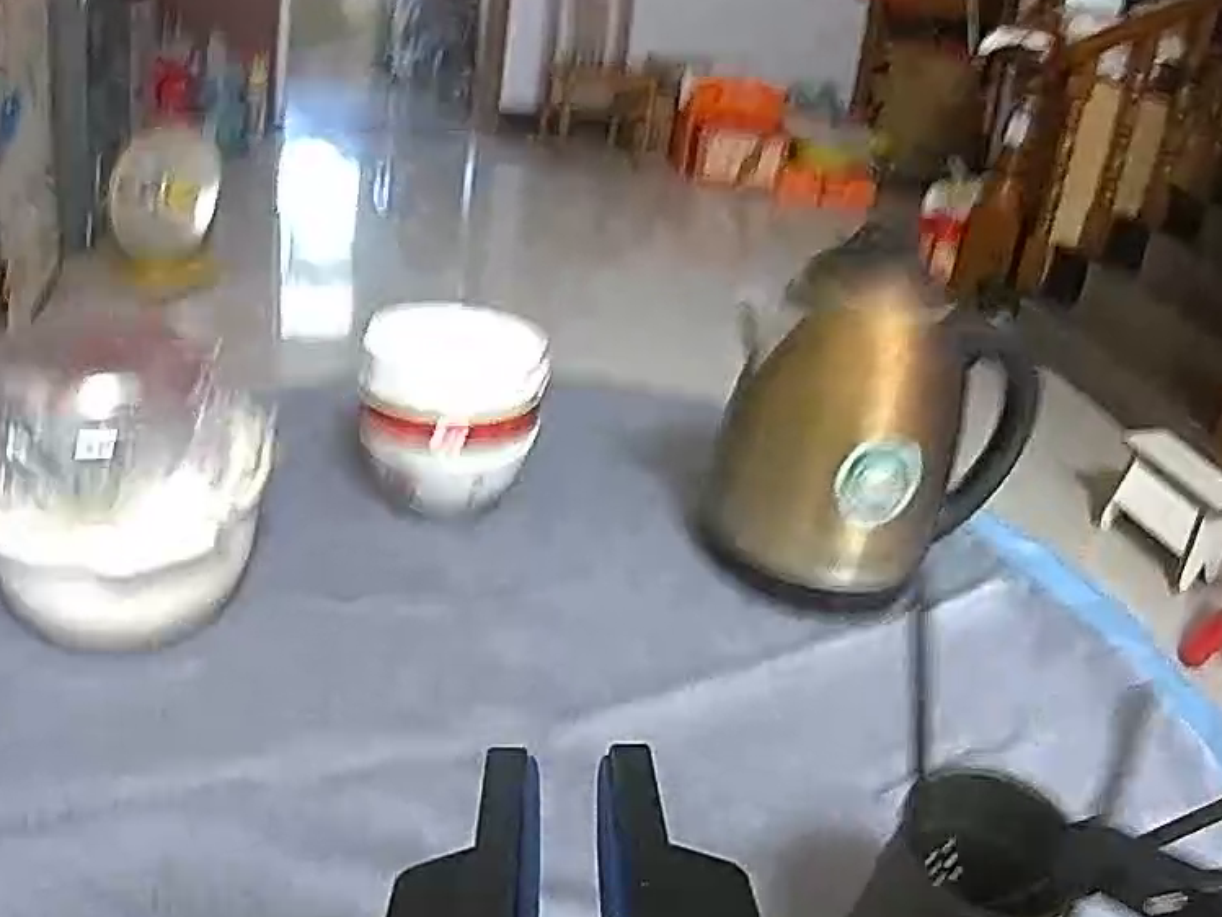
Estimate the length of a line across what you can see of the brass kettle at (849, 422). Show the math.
Real size ≈ 21.5 cm
Endpoints: (722, 559), (957, 307)
Apparent size = √((957 − 722)² + (559 − 307)²) = 345 px
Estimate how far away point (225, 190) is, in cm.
334.9
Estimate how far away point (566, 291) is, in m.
2.85
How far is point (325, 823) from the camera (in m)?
0.44
